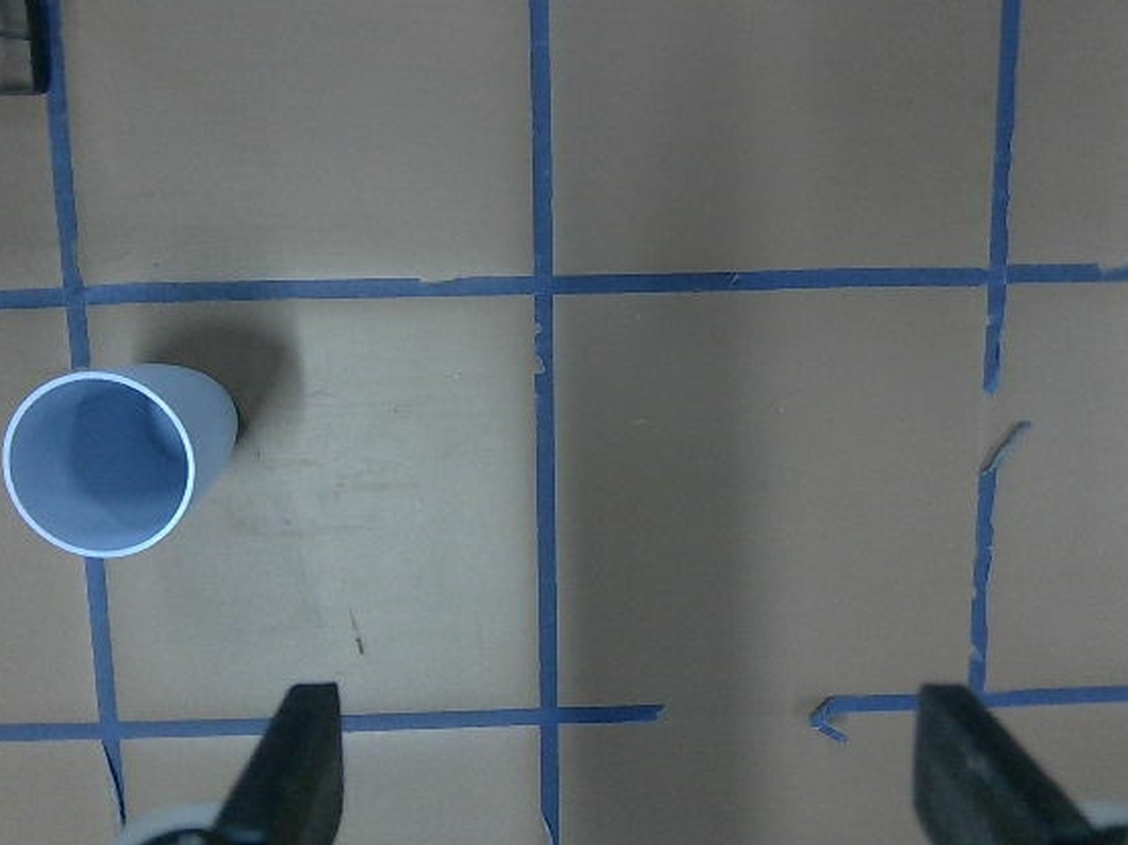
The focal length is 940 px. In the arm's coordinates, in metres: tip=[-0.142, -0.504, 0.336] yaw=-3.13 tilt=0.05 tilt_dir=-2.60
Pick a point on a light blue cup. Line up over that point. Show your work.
Light blue cup: at (110, 451)
Going straight down, the gripper lands at: (548, 421)
Error right in the picture ~ -0.220 m
Error up in the picture ~ -0.005 m
Picture right, in the arm's axes = (cos(yaw), sin(yaw)) = (cos(-3.13), sin(-3.13)) = (-1.000, -0.012)
Picture up, in the arm's axes = (-sin(yaw), cos(yaw)) = (0.012, -1.000)
Move = error right * picture right + error up * picture up = -0.220 * (-1.000, -0.012) + (-0.005) * (0.012, -1.000) = (0.220, 0.008) m
Target = tip + move = (-0.142, -0.504) + (0.220, 0.008) = (0.078, -0.496) m
Distance to move = sqrt(0.220**2 + 0.008**2) = 0.220 m
Already lined up (within 0.02 m)? 0.220 >= 0.02, so no
